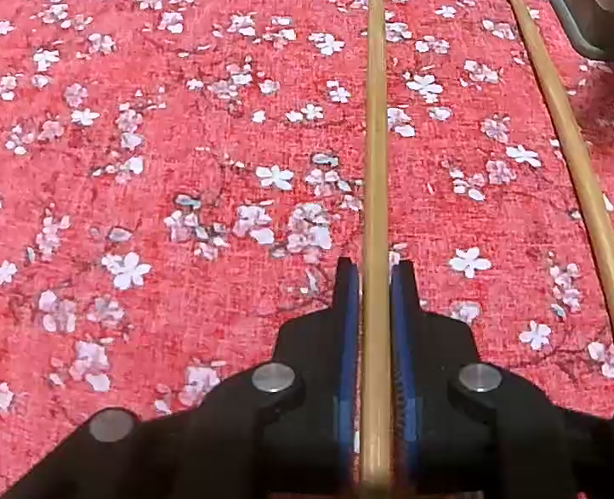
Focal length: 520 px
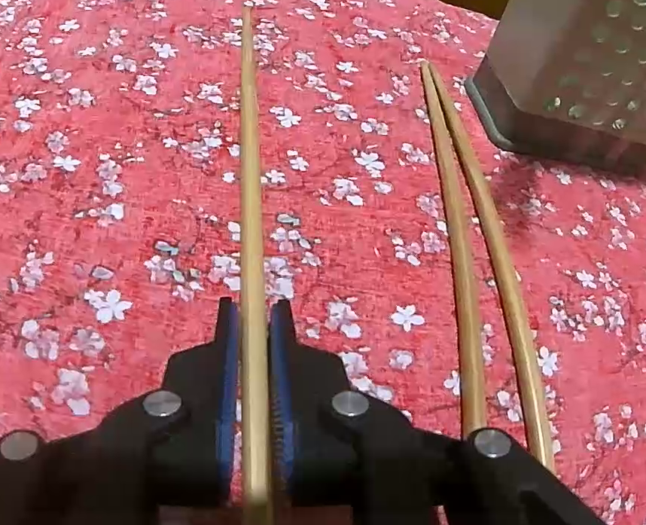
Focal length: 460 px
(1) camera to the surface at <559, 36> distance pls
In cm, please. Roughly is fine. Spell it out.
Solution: Sixteen centimetres.
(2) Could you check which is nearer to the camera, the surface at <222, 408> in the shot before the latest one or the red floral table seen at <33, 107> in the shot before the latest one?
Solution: The surface at <222, 408> in the shot before the latest one.
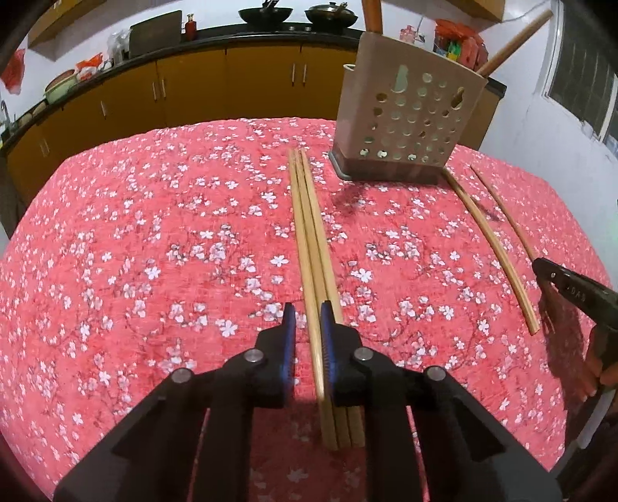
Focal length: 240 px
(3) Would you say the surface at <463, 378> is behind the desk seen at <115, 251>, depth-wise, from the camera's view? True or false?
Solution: False.
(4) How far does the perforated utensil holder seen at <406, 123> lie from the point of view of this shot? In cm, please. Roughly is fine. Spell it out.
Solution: Eighteen centimetres.
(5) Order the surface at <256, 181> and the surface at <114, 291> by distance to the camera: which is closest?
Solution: The surface at <114, 291>.
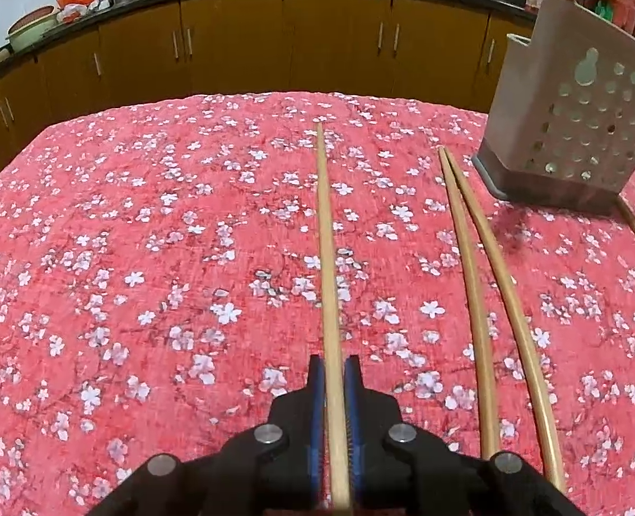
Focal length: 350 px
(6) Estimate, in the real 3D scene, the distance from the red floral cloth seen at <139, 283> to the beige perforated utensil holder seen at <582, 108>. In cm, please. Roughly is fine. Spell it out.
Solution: Twenty-seven centimetres.
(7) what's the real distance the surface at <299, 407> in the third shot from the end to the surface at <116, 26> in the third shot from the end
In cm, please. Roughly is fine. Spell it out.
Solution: Twenty centimetres.
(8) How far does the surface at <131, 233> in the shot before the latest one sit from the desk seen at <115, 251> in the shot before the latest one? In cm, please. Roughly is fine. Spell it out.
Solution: Two centimetres.
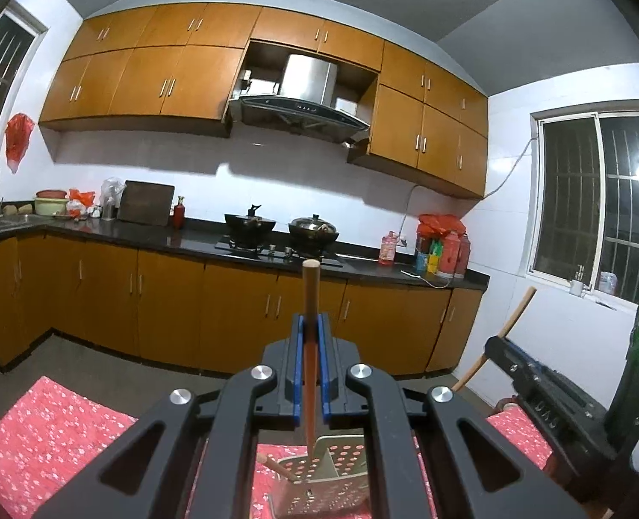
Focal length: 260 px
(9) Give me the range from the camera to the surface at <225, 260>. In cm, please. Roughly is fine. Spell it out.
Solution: One hundred twenty-three centimetres.
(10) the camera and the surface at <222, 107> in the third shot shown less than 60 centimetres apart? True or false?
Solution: False.
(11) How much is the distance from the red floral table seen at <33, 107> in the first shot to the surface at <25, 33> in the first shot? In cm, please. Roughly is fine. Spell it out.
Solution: Five centimetres.
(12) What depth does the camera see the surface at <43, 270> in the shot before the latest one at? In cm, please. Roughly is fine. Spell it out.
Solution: Sixteen centimetres.
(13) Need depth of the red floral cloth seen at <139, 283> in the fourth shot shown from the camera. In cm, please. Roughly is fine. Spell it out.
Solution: Fifteen centimetres.
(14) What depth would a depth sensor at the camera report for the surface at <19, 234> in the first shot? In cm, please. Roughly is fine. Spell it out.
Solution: Fourteen centimetres.
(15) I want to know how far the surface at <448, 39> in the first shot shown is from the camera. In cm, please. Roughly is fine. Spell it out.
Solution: Eighteen centimetres.
